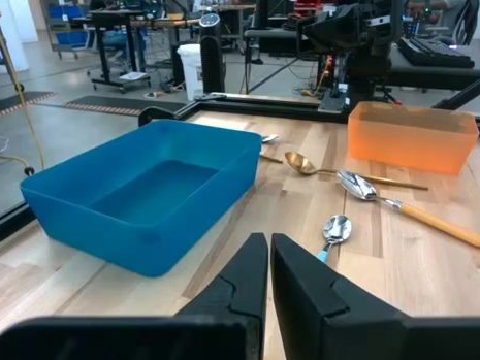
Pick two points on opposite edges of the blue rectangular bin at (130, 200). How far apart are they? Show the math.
Actual size ≈ 26.0 cm
Edges: (60, 241), (258, 153)
Size in pixels = sqrt((258 - 60)^2 + (241 - 153)^2) = 217 px
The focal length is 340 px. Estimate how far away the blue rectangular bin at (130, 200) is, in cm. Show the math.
Distance from the camera = focal length * actual size / size in pixels = 340 * 26.0 / 217 = 40.7 cm
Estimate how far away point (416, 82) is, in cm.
96.0
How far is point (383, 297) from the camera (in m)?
0.297
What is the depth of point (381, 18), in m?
0.486
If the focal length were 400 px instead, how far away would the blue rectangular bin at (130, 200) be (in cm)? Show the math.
Distance from the camera = focal length * actual size / size in pixels = 400 * 26.0 / 217 = 47.9 cm
